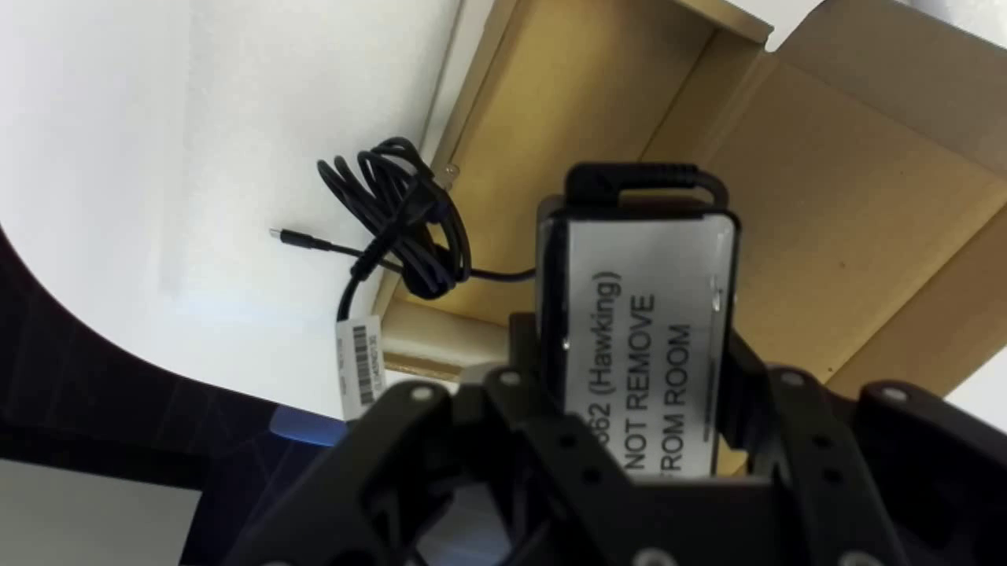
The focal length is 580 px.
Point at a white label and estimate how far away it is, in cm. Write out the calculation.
Location: (654, 267)
Opposite edges: (569, 342), (722, 346)
Size in the image = sqrt((722 - 569)^2 + (346 - 342)^2) = 153 px
Actual size ≈ 3.9 cm
Distance from the camera = focal length * actual size / size in the image = 580 * 3.9 / 153 = 14.8 cm
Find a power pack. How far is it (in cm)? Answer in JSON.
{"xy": [639, 329], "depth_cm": 14.5}
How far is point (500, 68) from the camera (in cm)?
30.9
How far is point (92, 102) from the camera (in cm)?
28.3
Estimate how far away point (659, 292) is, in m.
0.143
